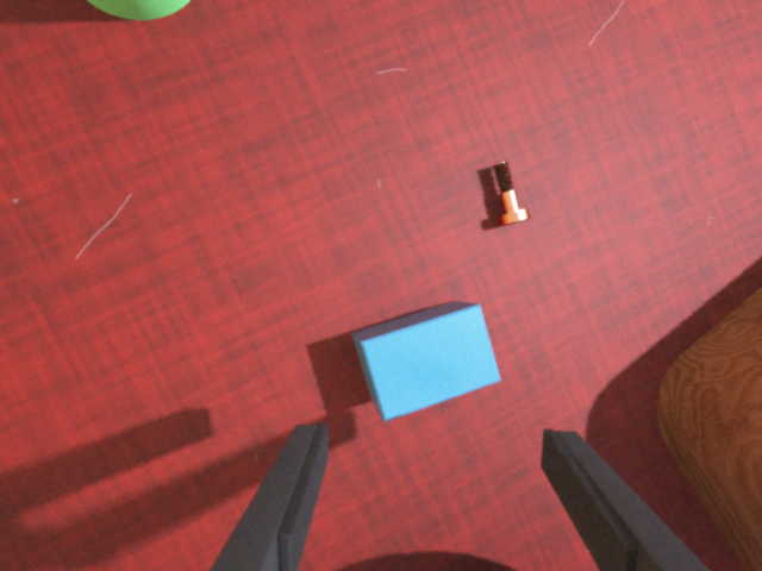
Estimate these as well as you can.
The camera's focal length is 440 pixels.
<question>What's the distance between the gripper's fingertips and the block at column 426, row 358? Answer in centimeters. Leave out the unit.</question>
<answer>3.6</answer>
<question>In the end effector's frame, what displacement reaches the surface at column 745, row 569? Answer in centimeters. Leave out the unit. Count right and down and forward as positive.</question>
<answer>+14.1, +9.6, +7.3</answer>
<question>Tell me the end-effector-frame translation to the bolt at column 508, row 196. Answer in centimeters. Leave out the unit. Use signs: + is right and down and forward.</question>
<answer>+3.1, -6.0, +6.6</answer>
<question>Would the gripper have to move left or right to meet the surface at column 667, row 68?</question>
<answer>right</answer>
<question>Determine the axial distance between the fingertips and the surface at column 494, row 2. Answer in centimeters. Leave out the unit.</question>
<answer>8.5</answer>
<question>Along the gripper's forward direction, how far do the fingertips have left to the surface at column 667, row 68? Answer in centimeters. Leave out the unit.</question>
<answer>9.8</answer>
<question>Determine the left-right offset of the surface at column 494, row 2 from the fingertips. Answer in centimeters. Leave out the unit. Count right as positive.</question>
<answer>+2.7</answer>
